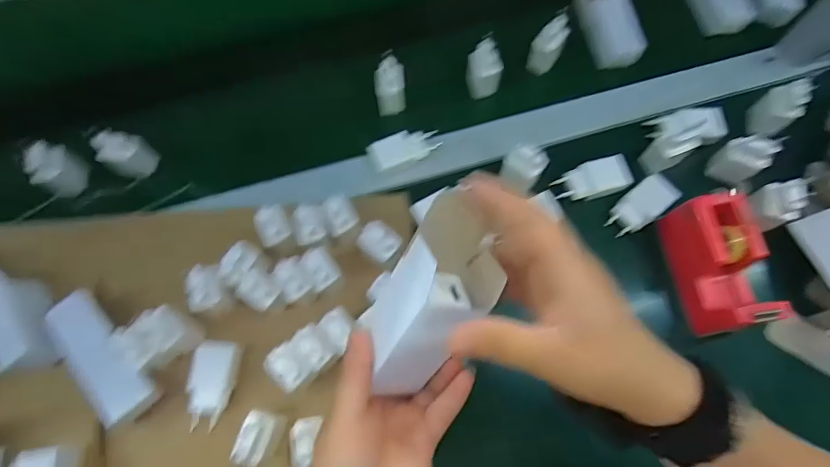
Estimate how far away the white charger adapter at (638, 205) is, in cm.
49.9
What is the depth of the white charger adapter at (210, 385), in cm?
44.3
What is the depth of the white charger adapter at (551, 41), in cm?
57.6
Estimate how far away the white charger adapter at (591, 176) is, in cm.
51.9
